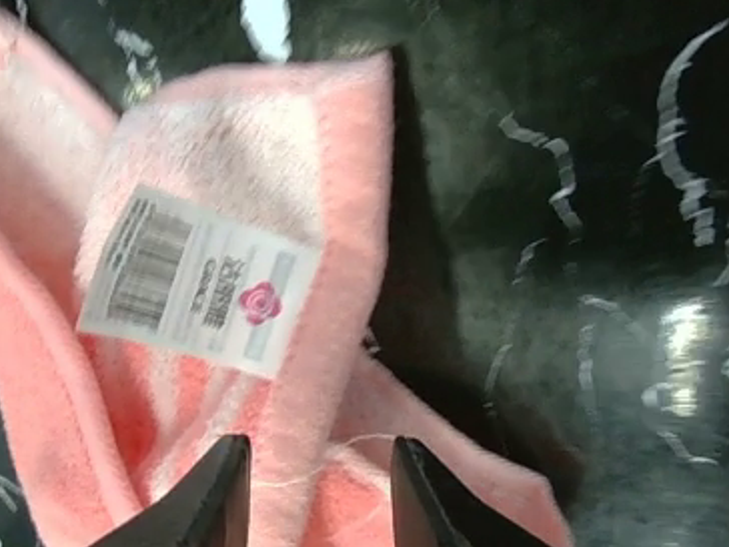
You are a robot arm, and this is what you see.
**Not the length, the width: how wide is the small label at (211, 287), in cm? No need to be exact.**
~3 centimeters

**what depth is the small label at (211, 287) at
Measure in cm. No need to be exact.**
~17 centimeters

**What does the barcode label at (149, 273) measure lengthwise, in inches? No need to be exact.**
~1 inch

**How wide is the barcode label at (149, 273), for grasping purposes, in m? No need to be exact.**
~0.01 meters

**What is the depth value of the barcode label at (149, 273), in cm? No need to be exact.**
~17 centimeters

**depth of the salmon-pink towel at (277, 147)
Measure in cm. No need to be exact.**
~17 centimeters

